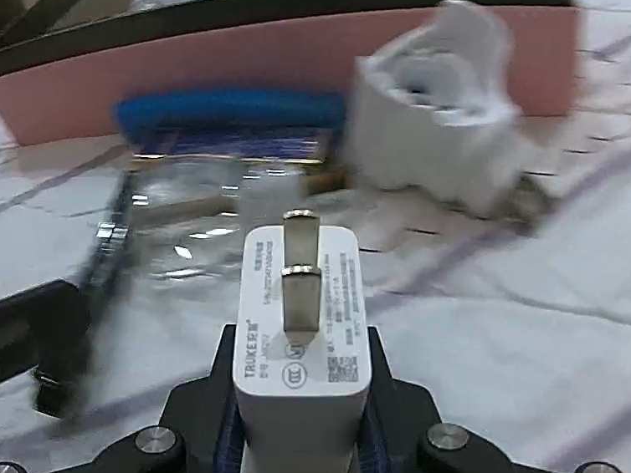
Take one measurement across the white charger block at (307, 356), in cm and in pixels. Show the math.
Real span: about 2.2 cm
Opposite edges: (236, 356), (369, 356)
Span in pixels = 369 - 236 = 133 px
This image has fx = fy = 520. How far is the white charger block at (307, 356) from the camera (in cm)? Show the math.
Depth = focal length * real span / span in pixels = 520 * 2.2 / 133 = 8.6 cm
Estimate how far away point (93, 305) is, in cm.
15.8
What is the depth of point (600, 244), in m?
0.135
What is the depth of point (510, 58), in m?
0.168
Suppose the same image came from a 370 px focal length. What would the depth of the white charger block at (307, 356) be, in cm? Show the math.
Depth = focal length * real span / span in pixels = 370 * 2.2 / 133 = 6.1 cm
